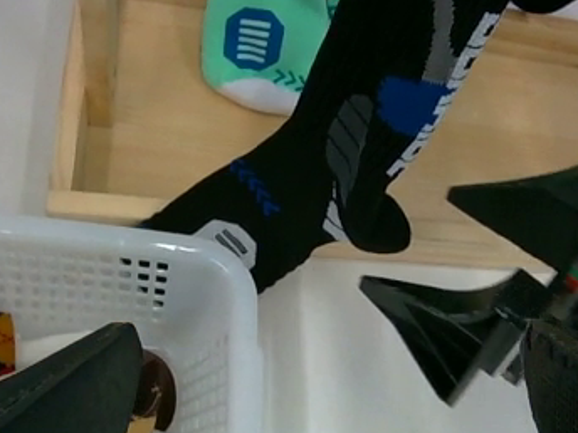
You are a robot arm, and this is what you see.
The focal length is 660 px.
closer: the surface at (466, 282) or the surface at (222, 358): surface at (222, 358)
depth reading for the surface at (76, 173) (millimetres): 449
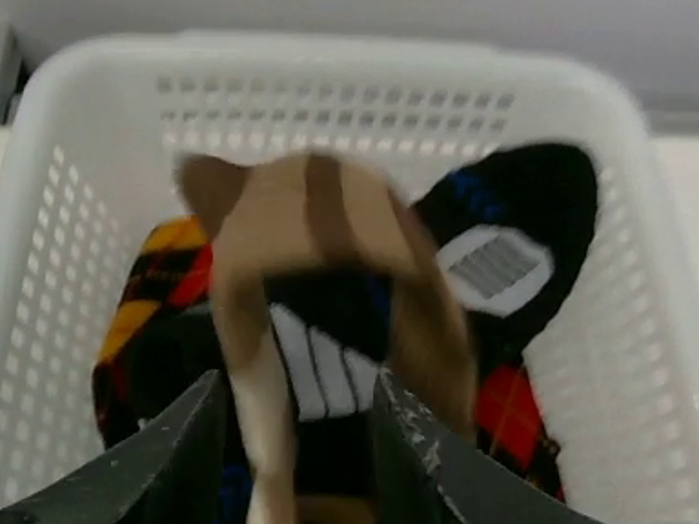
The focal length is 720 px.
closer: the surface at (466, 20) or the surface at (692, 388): surface at (692, 388)
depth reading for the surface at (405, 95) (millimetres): 328
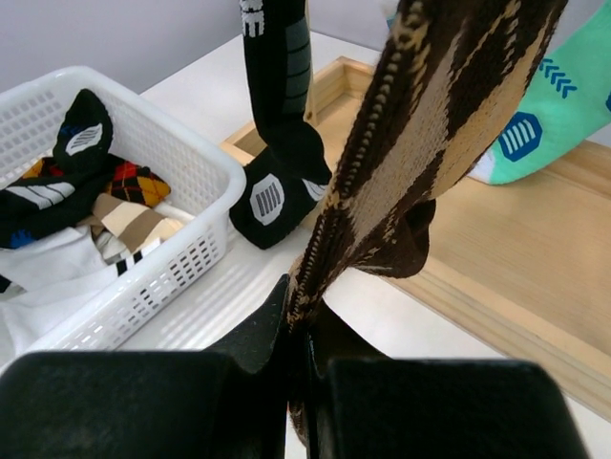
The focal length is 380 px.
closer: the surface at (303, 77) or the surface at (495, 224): surface at (303, 77)
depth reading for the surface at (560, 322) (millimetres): 314
